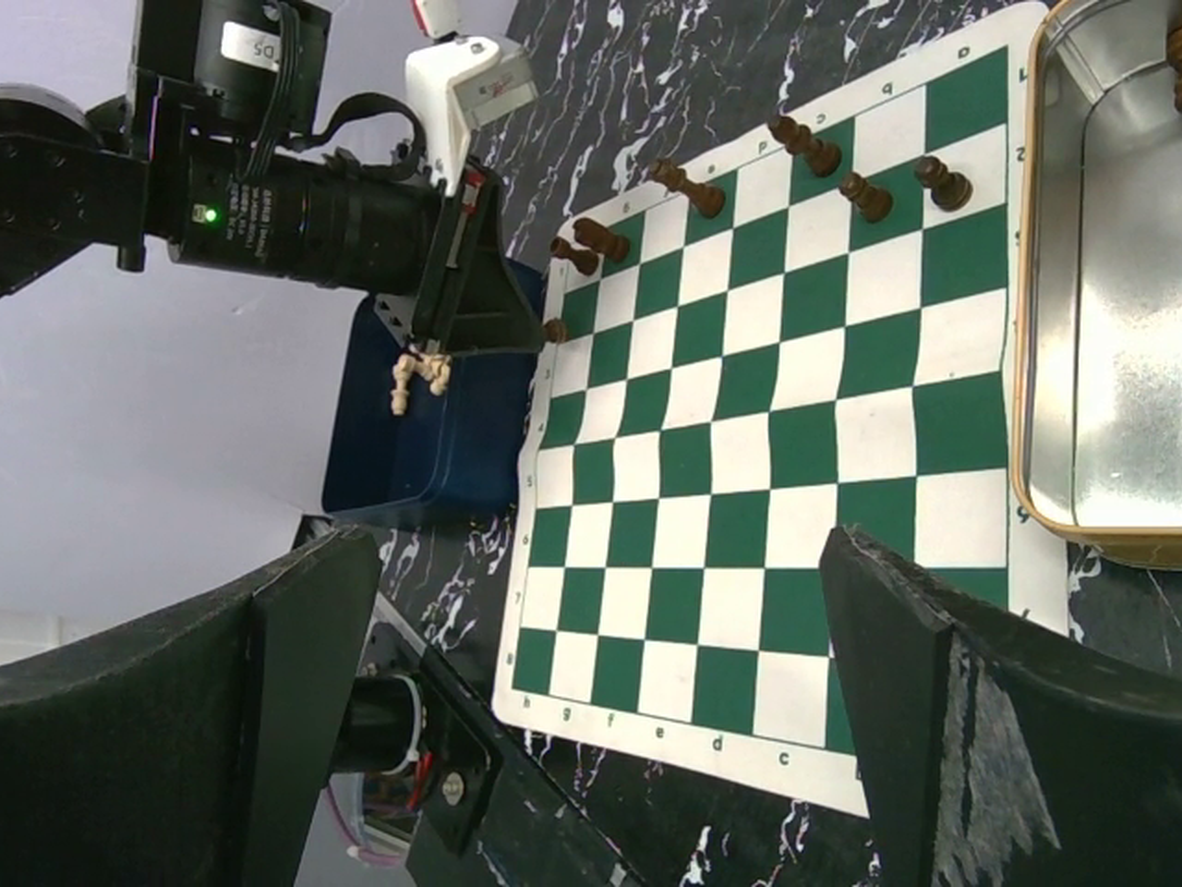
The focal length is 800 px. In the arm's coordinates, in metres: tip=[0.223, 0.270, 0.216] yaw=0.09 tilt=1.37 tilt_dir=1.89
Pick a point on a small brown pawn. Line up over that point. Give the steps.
Small brown pawn: pixel (948, 185)
Where the gripper would land: (1037, 649)
Error right in the picture ≈ 0.008 m, ignoring height (the point only appears left of the landing spot because of the viewpoint)
Error up in the picture ≈ 0.185 m
Picture right, in the arm's axes = (cos(yaw), sin(yaw)) = (cos(0.09), sin(0.09)) = (0.996, 0.090)
Picture up, in the arm's axes = (-sin(yaw), cos(yaw)) = (-0.090, 0.996)
Move = error right × picture right + error up × picture up = 0.008 × (0.996, 0.090) + 0.185 × (-0.090, 0.996) = (-0.009, 0.185) m
New position = tip + move = (0.223, 0.270) + (-0.009, 0.185) = (0.214, 0.455) m
Length of the move = √((-0.009)² + 0.185²) = 0.185 m
Lined up before moving (within 0.02 m)? 0.185 ≥ 0.02, so no
